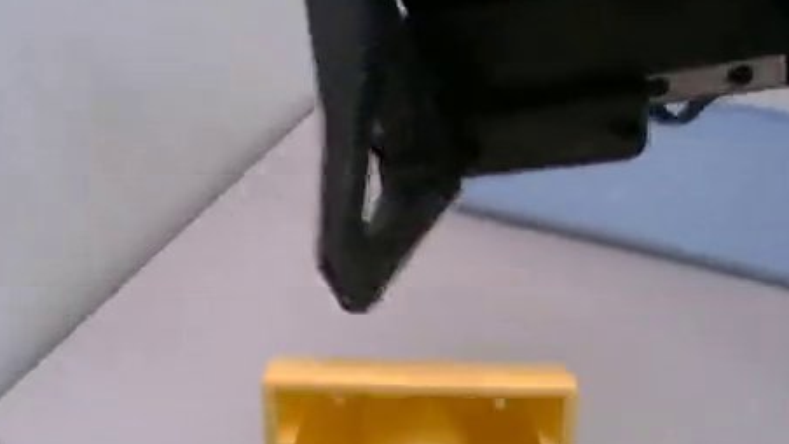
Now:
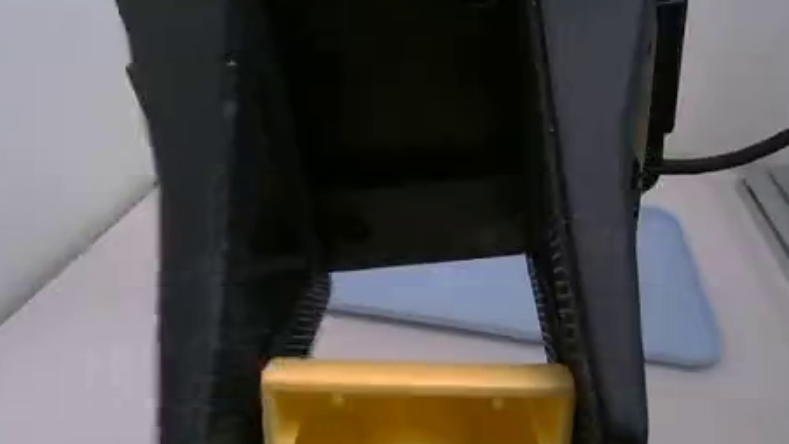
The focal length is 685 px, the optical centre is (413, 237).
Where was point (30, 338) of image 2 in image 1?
[238, 213]
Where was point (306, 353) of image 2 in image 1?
moved
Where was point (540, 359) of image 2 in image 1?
[716, 274]
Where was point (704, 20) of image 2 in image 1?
out of view
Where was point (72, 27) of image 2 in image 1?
out of view
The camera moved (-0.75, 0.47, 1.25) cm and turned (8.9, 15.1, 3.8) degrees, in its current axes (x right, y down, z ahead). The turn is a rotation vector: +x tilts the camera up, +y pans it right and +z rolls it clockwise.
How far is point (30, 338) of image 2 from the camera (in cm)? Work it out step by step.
Same point in image 1: (238, 213)
Lens distortion: small
With the camera's turn undone = (238, 213) rotated by (-8.9, -15.1, -3.8) degrees = (26, 343)
Disparity in y = 343 - 338 = 5 px, too small to triangulate
Estimated depth ≈ 53.1 cm
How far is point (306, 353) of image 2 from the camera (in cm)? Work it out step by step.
Same point in image 1: it moved, so can't triangulate
Estimated depth ≈ 11.0 cm
